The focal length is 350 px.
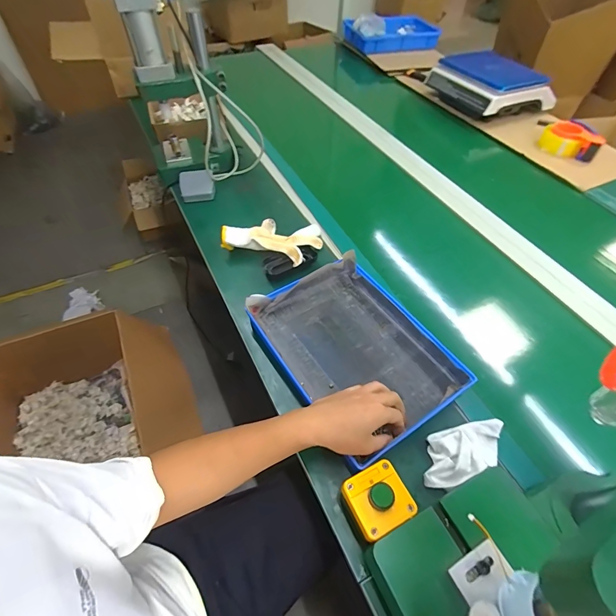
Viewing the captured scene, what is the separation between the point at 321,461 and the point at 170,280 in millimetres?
1392

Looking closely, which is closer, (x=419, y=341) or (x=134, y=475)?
(x=134, y=475)

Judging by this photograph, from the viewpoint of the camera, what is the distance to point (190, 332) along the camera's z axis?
5.064ft

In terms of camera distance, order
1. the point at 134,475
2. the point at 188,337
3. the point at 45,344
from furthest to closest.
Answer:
the point at 188,337 > the point at 45,344 > the point at 134,475

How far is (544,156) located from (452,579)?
4.065 ft

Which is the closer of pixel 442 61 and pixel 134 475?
pixel 134 475

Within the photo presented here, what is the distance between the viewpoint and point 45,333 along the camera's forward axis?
1.081 m

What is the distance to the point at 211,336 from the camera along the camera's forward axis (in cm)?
150.4

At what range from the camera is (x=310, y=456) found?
0.492 metres

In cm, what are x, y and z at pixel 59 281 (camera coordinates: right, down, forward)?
(-118.8, -12.6, 169.0)

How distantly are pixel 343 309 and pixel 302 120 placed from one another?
1469 millimetres

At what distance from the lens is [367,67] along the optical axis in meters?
1.592

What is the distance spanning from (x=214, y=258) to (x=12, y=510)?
554mm

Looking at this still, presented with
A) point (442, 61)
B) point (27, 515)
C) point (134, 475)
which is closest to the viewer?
point (27, 515)

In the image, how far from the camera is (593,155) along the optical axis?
1.071 m

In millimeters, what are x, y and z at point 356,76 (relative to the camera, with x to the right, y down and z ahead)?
(222, -1068, 1634)

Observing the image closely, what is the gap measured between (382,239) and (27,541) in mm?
2522

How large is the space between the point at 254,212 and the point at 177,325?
89.5 centimetres

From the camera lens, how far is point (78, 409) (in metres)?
1.217

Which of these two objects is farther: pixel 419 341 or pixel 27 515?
pixel 419 341

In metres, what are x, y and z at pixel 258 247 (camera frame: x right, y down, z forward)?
(-0.102, -0.127, 0.738)

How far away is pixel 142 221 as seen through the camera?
1.762 m

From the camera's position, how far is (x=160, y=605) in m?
0.448
